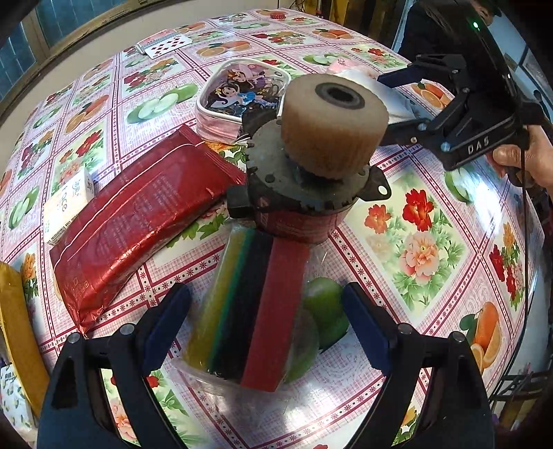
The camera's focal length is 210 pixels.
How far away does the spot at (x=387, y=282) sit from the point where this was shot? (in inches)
I'd say 4.7in.
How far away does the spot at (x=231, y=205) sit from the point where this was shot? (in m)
Estimated at 0.116m.
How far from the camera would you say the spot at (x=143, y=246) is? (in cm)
It's about 10.7cm away.
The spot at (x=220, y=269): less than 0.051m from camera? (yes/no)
No
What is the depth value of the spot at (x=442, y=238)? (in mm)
The depth is 131mm.
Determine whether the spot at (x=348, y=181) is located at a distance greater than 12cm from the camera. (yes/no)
No
